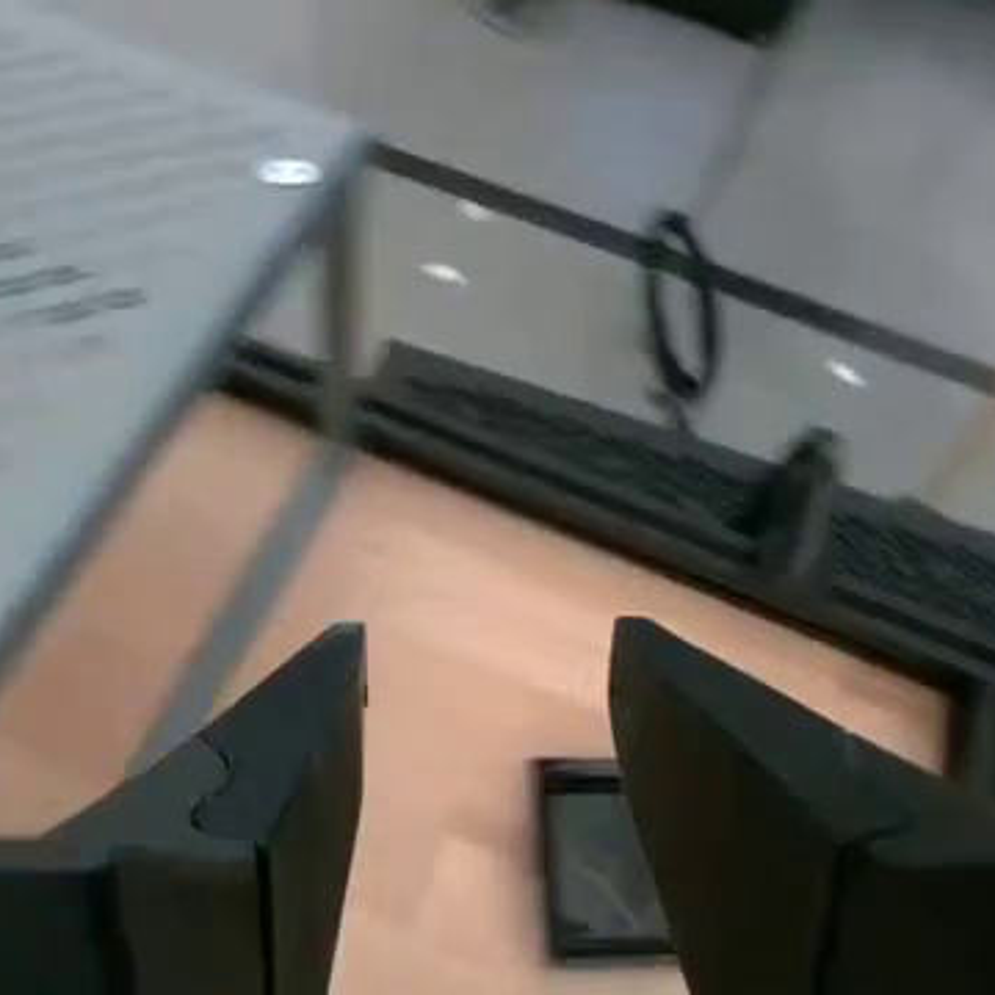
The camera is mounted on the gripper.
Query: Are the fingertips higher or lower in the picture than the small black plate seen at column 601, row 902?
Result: higher
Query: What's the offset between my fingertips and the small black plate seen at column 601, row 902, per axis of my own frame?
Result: 0.056 m to the right, 0.164 m down, 0.127 m forward
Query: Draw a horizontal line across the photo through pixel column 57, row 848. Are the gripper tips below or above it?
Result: above
